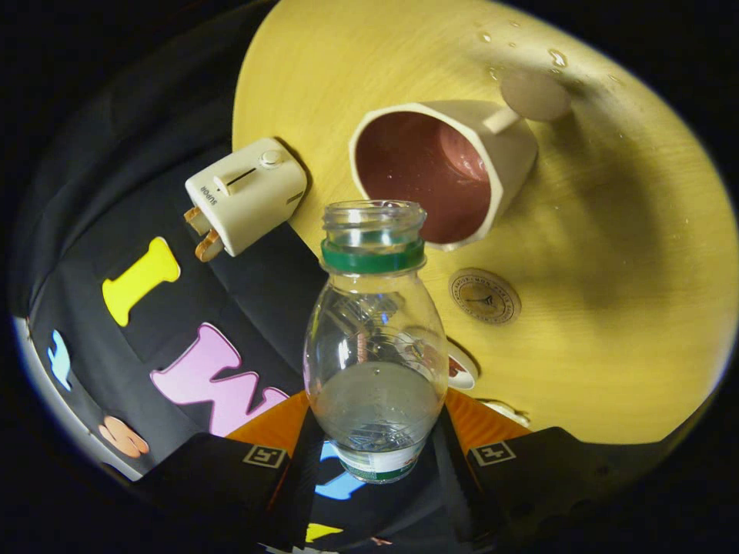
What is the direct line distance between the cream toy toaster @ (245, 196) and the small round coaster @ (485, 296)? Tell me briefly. Around 343mm, point to point.
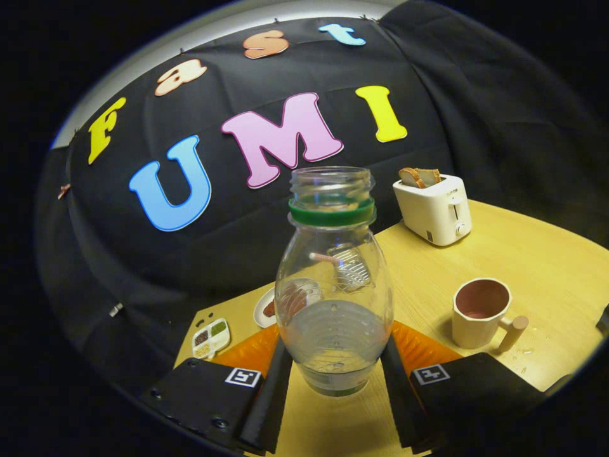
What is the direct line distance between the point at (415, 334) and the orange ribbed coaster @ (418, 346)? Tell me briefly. Around 14mm, point to point.
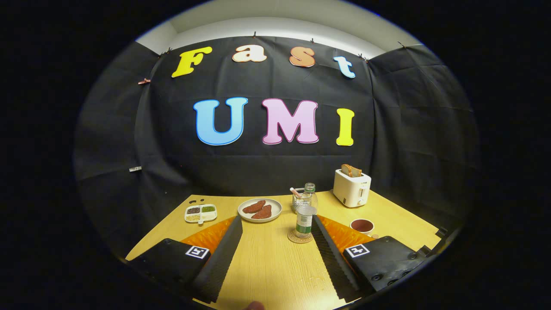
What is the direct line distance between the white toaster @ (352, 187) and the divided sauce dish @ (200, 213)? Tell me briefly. Around 692mm, point to point.
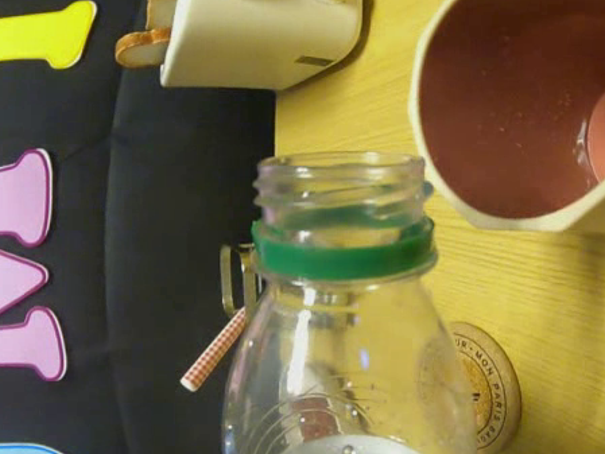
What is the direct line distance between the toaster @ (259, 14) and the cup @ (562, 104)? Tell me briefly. Around 251mm, point to point.
